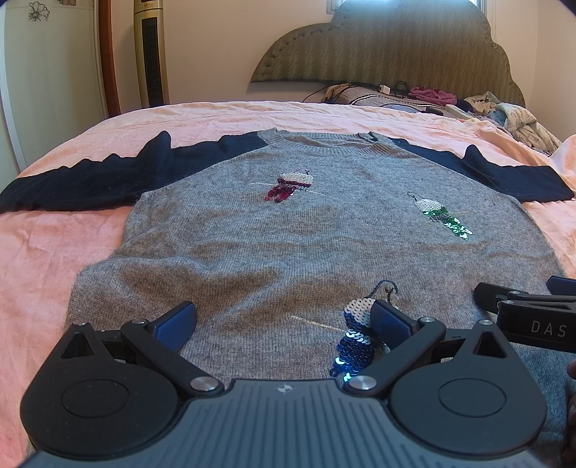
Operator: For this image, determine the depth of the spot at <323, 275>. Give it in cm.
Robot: 16.0 cm
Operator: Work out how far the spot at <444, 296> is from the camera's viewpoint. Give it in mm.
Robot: 149 mm
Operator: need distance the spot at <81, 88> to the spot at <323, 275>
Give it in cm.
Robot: 134.3 cm
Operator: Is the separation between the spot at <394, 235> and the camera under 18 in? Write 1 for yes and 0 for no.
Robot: 1
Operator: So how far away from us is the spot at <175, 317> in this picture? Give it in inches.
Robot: 4.5 in
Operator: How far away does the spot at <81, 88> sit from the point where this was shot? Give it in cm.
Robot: 80.7 cm
